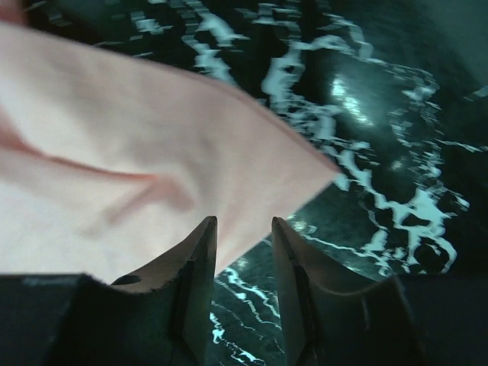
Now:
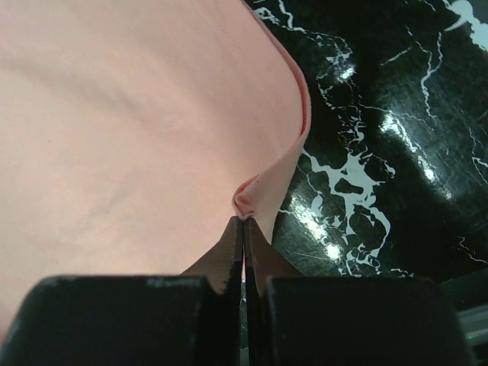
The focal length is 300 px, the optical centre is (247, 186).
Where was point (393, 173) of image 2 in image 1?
[465, 205]
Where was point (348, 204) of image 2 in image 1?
[412, 236]
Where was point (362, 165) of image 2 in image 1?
[432, 199]
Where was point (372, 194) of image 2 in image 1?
[440, 225]
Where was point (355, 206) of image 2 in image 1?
[420, 237]
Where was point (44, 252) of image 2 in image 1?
hidden
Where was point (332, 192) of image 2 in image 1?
[396, 226]
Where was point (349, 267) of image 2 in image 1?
hidden
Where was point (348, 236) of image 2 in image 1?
[409, 266]
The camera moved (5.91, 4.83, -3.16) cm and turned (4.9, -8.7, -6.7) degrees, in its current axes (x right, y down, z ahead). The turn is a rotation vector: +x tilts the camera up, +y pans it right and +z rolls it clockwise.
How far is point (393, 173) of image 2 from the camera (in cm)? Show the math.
Match in image 1: (465, 205)
Lens distortion: small
With the camera's turn undone = (465, 205) rotated by (-4.9, 8.7, 6.7) degrees = (542, 268)
Parallax in x = 542 − 393 = 149 px
Pixels from centre = 542 − 247 = 295 px
Depth = (focal length × move right − pixels from centre × move ahead) ÷ parallax = (300 × 5.91 − 295 × (-3.16)) ÷ 149 = (1773 − (-932.2)) ÷ 149 = 2705.2 ÷ 149 = 18.2 cm
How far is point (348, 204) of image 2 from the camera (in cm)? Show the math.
Match in image 1: (412, 236)
Lens distortion: small
With the camera's turn undone = (412, 236) rotated by (-4.9, 8.7, 6.7) degrees = (472, 294)
Parallax in x = 472 − 348 = 124 px
Pixels from centre = 472 − 247 = 225 px
Depth = (focal length × move right − pixels from centre × move ahead) ÷ parallax = (300 × 5.91 − 225 × (-3.16)) ÷ 124 = (1773 − (-711)) ÷ 124 = 2484 ÷ 124 = 20.0 cm
